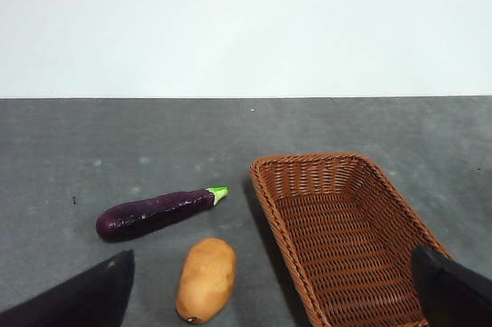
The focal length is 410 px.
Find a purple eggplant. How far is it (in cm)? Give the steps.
Pixel: (131, 220)
Opposite edges: (95, 228), (217, 201)
Span in the image = √((217 - 95)² + (228 - 201)²) = 125 px
Physical span ≈ 15.7 cm
Distance from the camera = focal length × physical span / span in the image = 410 × 15.7 / 125 = 51.5 cm
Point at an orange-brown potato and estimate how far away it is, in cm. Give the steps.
Pixel: (207, 277)
Opposite edges: (198, 323), (215, 238)
Span in the image = √((215 - 198)² + (323 - 238)²) = 87 px
Physical span ≈ 9.0 cm
Distance from the camera = focal length × physical span / span in the image = 410 × 9.0 / 87 = 42.4 cm
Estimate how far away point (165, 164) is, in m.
0.64
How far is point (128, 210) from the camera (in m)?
0.49
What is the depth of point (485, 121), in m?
0.97
